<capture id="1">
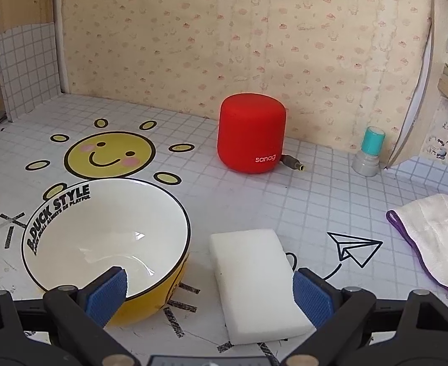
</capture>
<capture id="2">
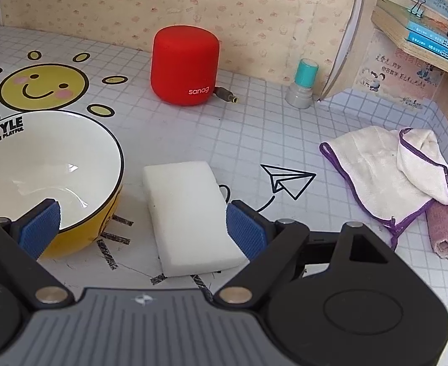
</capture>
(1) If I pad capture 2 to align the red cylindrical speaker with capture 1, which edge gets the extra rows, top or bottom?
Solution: Top
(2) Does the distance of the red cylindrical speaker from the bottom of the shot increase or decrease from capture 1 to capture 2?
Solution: Increase
